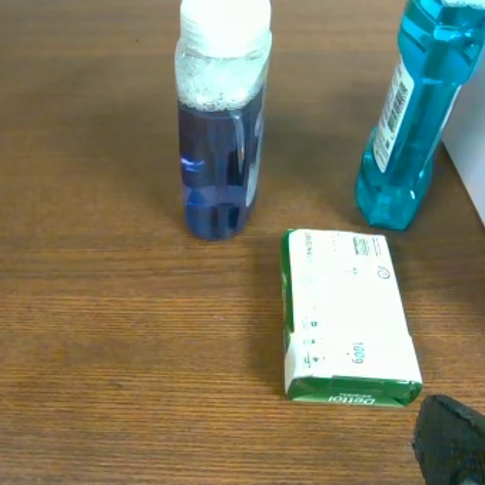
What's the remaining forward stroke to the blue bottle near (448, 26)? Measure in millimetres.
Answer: 155 millimetres.
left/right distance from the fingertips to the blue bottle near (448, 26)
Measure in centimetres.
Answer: 10.9 centimetres to the right.
